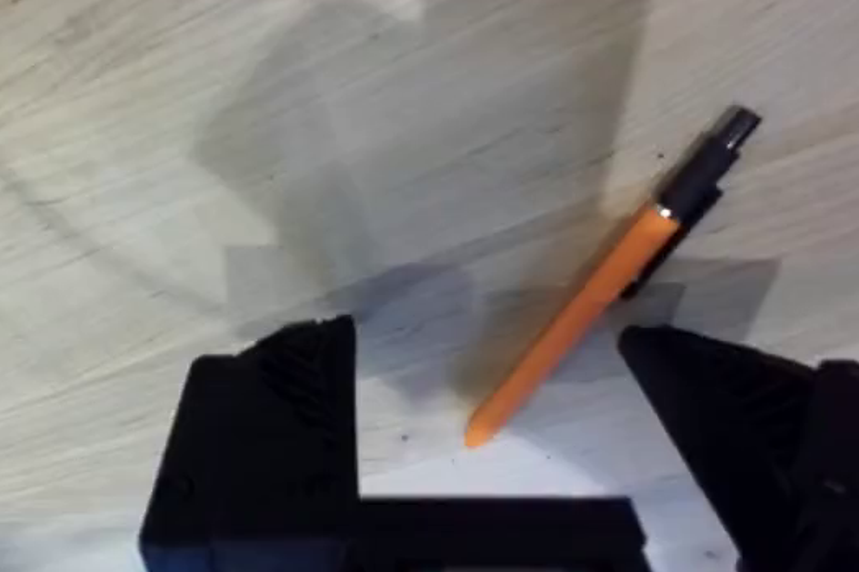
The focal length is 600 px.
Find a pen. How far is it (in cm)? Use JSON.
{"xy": [687, 194], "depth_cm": 17.2}
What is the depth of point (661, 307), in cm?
20.3
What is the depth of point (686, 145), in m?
0.172
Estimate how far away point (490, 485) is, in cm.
25.6
